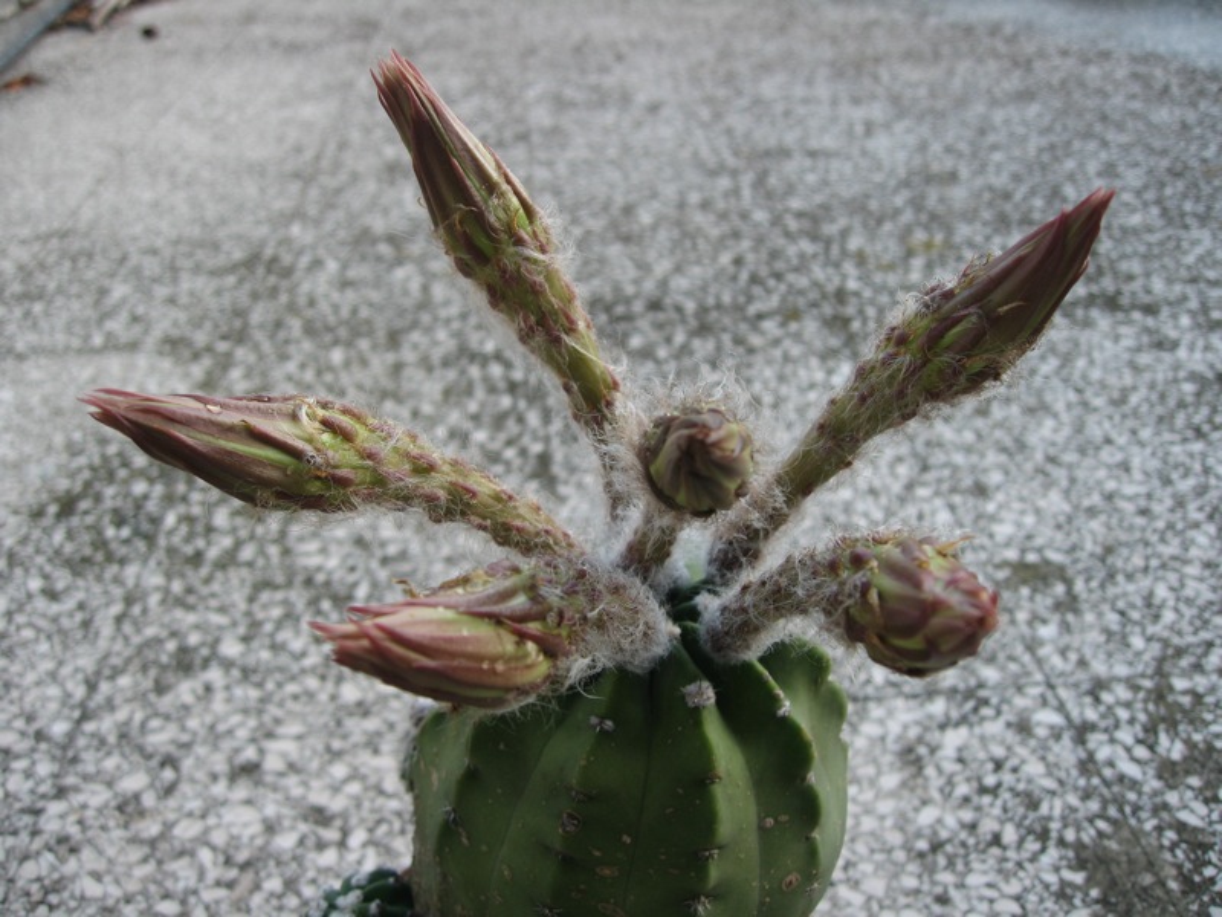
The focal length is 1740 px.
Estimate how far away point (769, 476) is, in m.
0.342
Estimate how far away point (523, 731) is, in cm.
34.3
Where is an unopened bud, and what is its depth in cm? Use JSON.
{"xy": [460, 641], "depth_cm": 28.1}
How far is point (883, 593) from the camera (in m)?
0.287
